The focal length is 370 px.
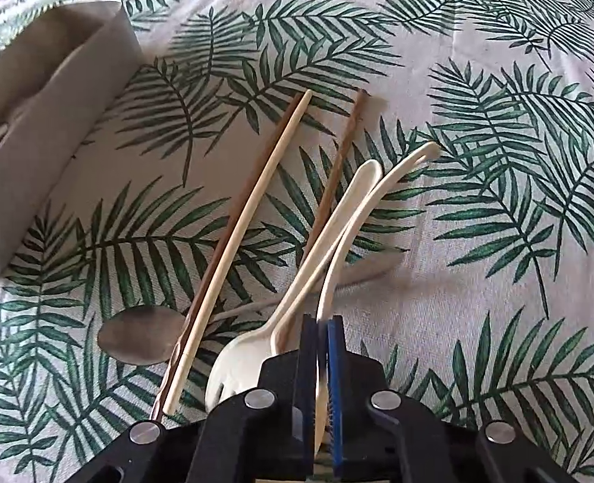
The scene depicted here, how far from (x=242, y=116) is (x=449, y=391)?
0.186m

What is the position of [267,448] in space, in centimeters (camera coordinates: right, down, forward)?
(-0.7, 4.4, 6.9)

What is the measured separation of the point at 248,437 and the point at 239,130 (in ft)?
0.573

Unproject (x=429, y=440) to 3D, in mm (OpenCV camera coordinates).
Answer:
(27, 41, 64)

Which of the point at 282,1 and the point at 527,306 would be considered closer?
the point at 527,306

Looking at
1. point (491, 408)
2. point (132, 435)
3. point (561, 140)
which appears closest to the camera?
point (132, 435)

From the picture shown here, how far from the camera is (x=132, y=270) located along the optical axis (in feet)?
0.573

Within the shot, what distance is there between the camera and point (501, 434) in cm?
6.2

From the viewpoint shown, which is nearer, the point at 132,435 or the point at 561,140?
the point at 132,435

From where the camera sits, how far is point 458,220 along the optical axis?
17.6cm

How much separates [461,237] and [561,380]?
9.3 centimetres

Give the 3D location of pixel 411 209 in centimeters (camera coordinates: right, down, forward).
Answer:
(5.8, -1.6, 18.0)

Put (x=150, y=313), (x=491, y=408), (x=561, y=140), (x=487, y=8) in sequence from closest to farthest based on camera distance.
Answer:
(x=491, y=408) < (x=150, y=313) < (x=561, y=140) < (x=487, y=8)

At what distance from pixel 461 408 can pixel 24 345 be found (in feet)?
0.752

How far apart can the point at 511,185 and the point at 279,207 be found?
0.132m

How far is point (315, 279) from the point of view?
0.524 ft

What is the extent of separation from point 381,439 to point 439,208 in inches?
5.36

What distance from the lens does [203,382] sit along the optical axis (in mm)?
151

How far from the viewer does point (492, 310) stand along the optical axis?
0.512 feet

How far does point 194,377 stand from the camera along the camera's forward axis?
15.3 centimetres

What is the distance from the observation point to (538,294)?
157mm

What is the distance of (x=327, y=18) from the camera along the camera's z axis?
252 millimetres

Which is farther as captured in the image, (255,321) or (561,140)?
(561,140)
